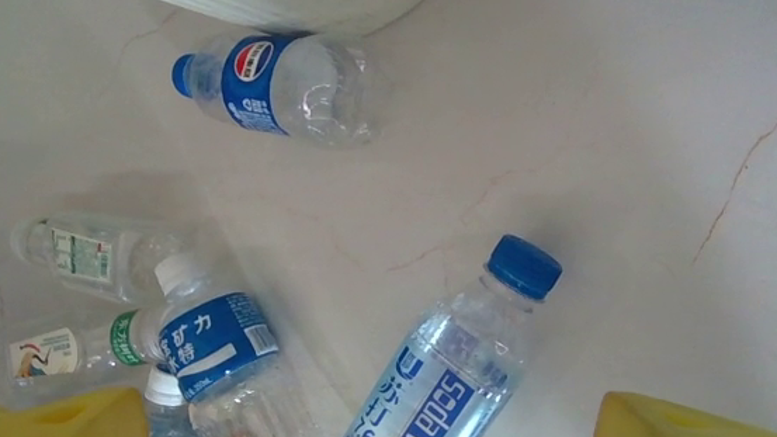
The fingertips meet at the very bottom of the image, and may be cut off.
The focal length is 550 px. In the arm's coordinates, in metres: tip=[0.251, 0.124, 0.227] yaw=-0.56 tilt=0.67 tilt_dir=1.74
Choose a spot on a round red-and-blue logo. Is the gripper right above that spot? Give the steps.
Round red-and-blue logo: at (253, 59)
Going straight down, the gripper lands at: (566, 290)
Offset right in the picture ≈ -0.157 m
Offset up in the picture ≈ 0.126 m
Picture right, in the arm's axes = (cos(yaw), sin(yaw)) = (cos(-0.56), sin(-0.56)) = (0.847, -0.531)
Picture up, in the arm's axes = (-sin(yaw), cos(yaw)) = (0.531, 0.847)
Move = offset right × picture right + offset up × picture up = -0.157 × (0.847, -0.531) + 0.126 × (0.531, 0.847) = (-0.066, 0.190) m
Target = tip + move = (0.251, 0.124) + (-0.066, 0.190) = (0.185, 0.314) m
Length of the move = √((-0.066)² + 0.190²) = 0.201 m
Lined up (within 0.02 m)? 0.201 ≥ 0.02, so no
